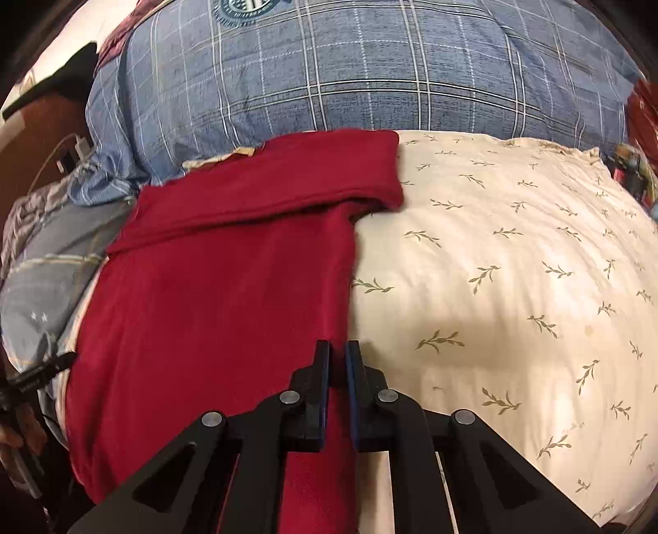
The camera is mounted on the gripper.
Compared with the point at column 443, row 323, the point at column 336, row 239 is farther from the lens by 47 mm.
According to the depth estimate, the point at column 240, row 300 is 170 mm from the camera.
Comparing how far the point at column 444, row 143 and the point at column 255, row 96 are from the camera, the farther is the point at column 255, row 96.
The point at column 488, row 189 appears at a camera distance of 175 mm.
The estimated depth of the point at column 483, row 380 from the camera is 111 mm.
